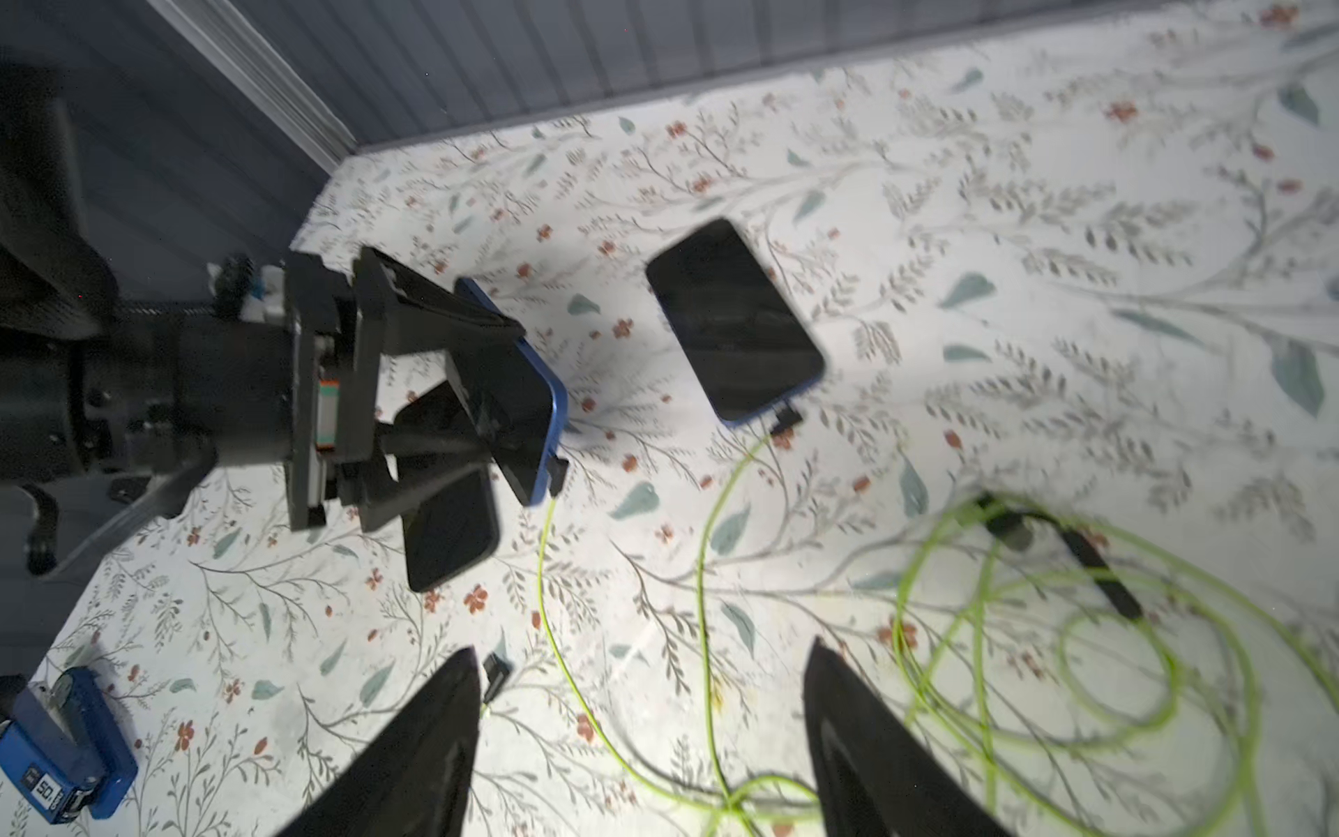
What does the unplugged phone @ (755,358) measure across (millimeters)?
roughly 71 mm
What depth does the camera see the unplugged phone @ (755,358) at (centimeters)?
Around 29.5 cm.
